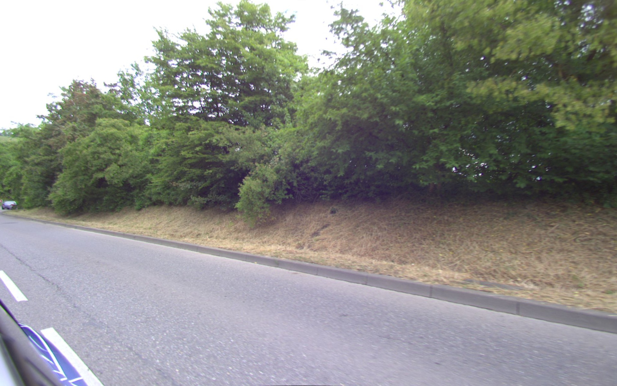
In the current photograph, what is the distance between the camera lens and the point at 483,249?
5.83 metres

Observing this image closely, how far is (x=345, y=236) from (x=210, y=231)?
18.0 ft

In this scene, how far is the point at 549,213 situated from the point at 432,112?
2879 millimetres

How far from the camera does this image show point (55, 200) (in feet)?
78.5

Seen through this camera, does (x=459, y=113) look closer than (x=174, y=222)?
Yes

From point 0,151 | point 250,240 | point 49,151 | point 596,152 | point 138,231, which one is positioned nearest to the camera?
point 596,152

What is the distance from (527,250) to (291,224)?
5804 millimetres

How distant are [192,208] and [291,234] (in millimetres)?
7113

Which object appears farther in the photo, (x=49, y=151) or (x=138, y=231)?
(x=49, y=151)

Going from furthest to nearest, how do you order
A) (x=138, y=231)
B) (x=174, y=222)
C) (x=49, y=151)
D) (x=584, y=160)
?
(x=49, y=151) > (x=174, y=222) > (x=138, y=231) > (x=584, y=160)

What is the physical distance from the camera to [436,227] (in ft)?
22.6

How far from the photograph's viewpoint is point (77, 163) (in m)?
17.8

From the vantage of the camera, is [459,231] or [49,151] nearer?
[459,231]

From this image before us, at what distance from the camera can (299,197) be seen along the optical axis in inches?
427

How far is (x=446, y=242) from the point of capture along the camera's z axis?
6.40 m

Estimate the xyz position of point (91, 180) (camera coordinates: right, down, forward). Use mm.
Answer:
(-12183, -654, 18413)

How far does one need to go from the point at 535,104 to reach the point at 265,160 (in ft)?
22.7

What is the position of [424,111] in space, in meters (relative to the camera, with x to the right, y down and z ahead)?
(2.29, -1.47, 6.07)

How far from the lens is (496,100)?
546 centimetres

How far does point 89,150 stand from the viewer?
56.3 ft

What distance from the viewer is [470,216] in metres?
6.88

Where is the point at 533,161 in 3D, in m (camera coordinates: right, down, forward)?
(4.51, -0.59, 6.30)

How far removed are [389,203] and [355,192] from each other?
3.41 feet
